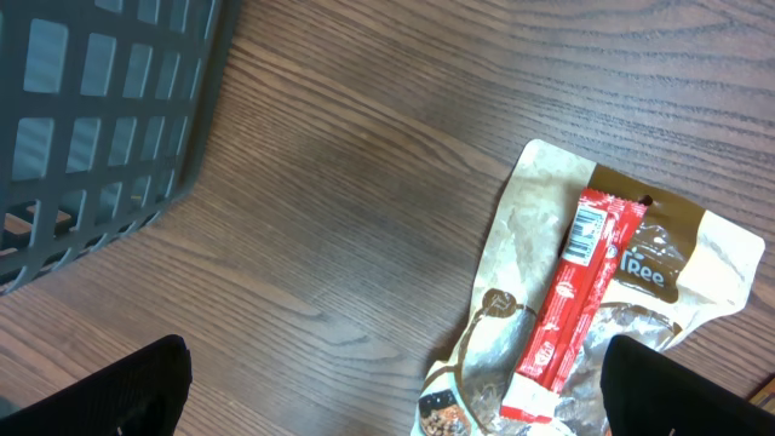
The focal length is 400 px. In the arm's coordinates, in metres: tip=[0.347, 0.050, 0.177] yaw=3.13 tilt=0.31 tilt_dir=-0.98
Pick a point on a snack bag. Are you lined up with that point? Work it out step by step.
Snack bag: at (679, 285)
Where the gripper would land: (436, 216)
Error right in the image ≈ 0.145 m
Error up in the image ≈ -0.029 m
Image right, in the arm's axes = (cos(yaw), sin(yaw)) = (cos(3.13), sin(3.13)) = (-1.000, 0.012)
Image up, in the arm's axes = (-sin(yaw), cos(yaw)) = (-0.012, -1.000)
Move = error right × image right + error up × image up = 0.145 × (-1.000, 0.012) + (-0.029) × (-0.012, -1.000) = (-0.145, 0.031) m
Goal = tip + move = (0.347, 0.050) + (-0.145, 0.031) = (0.202, 0.081) m
Distance to move = √((-0.145)² + 0.031²) = 0.148 m
Lined up (within 0.02 m)? 0.148 ≥ 0.02, so no
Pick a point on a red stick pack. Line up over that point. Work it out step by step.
Red stick pack: at (607, 222)
Where the gripper would land: (436, 216)
Error right in the image ≈ 0.097 m
Error up in the image ≈ 0.008 m
Image right, in the arm's axes = (cos(yaw), sin(yaw)) = (cos(3.13), sin(3.13)) = (-1.000, 0.012)
Image up, in the arm's axes = (-sin(yaw), cos(yaw)) = (-0.012, -1.000)
Move = error right × image right + error up × image up = 0.097 × (-1.000, 0.012) + 0.008 × (-0.012, -1.000) = (-0.097, -0.007) m
Goal = tip + move = (0.347, 0.050) + (-0.097, -0.007) = (0.250, 0.043) m
Distance to move = √((-0.097)² + (-0.007)²) = 0.097 m
Lined up already (within 0.02 m)? 0.097 ≥ 0.02, so no
